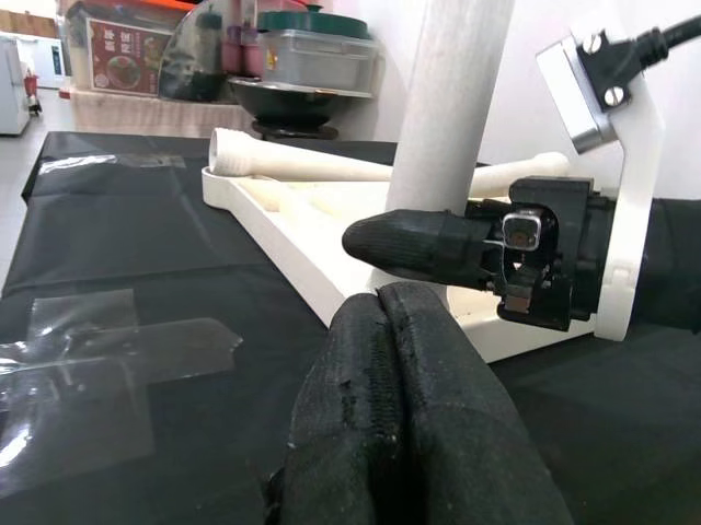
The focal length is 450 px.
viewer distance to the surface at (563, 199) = 0.15 metres
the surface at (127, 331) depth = 0.27 metres
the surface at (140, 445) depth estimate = 0.20 metres
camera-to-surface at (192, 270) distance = 0.35 metres
